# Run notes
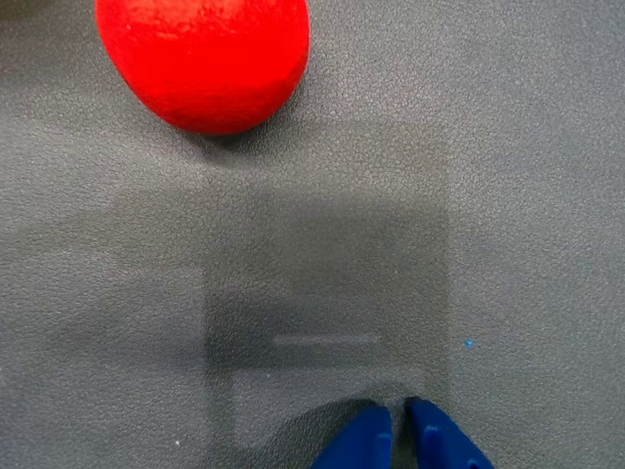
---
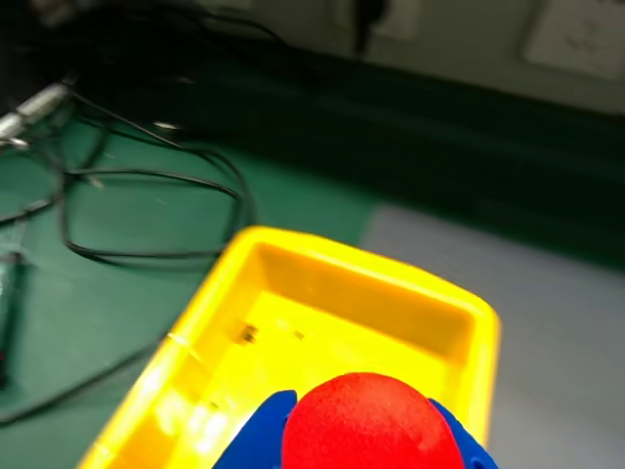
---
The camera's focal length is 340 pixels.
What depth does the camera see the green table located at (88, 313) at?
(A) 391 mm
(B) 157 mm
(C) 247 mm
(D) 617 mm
C
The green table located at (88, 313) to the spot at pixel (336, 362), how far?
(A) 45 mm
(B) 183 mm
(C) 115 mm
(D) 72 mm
B
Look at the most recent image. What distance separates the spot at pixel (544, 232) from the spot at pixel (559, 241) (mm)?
13 mm.
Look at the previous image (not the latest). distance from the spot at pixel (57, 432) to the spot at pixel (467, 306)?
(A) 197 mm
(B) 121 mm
B
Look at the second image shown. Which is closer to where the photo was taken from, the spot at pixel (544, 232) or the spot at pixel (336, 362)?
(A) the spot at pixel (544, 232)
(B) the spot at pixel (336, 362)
B
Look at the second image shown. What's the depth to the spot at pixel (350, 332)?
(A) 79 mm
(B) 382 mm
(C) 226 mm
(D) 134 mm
C
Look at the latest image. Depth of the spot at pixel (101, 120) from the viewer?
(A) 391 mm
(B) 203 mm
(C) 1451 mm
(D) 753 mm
A
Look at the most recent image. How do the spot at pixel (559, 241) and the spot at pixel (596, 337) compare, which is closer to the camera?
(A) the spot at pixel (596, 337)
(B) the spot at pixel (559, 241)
A
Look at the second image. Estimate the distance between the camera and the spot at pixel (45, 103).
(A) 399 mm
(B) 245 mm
A
